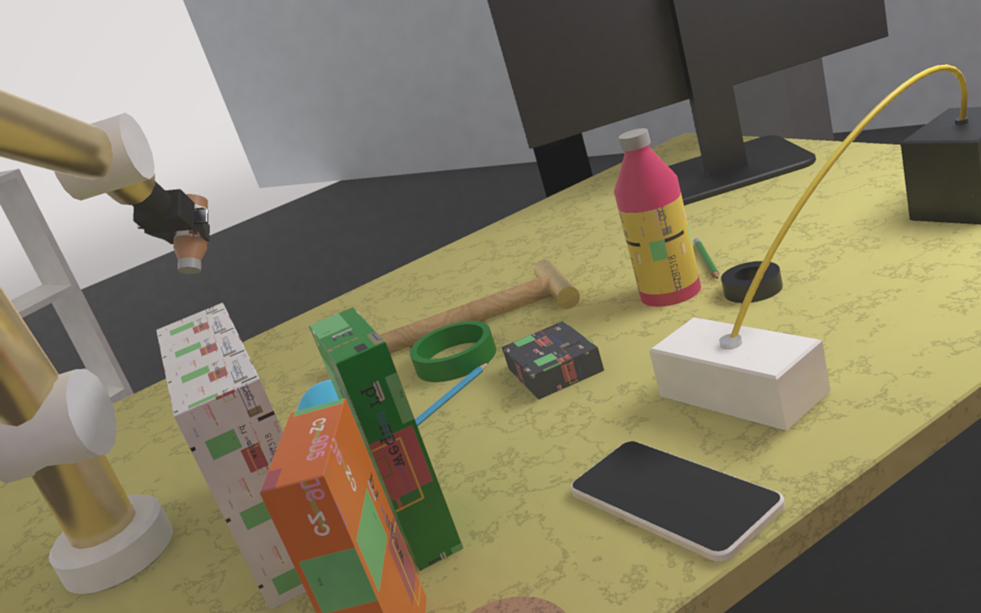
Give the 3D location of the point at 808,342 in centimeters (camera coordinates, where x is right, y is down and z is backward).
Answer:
(25.0, 2.8, -71.2)

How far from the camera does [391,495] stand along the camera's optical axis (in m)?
0.65

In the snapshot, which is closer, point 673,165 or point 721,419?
point 721,419

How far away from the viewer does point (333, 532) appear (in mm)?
514

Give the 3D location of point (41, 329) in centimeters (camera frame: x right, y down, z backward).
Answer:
(-212.8, 10.7, -429.4)

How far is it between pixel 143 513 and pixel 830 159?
675 mm

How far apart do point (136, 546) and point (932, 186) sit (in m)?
0.84

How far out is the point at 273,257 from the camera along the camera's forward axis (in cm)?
424.6

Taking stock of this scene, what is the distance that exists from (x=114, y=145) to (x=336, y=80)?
13.689ft

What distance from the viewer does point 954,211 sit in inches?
36.67

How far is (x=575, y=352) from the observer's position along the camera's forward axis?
86.3cm

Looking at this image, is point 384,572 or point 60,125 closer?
point 384,572

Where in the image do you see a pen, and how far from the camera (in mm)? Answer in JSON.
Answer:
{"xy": [706, 258], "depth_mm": 1022}

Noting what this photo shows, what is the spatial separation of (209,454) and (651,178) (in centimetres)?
50.9

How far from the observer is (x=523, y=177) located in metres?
4.23

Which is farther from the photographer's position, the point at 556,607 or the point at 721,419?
the point at 721,419

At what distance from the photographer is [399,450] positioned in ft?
2.11

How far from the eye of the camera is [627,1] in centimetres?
119.7

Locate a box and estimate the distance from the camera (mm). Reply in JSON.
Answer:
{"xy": [552, 359], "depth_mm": 863}
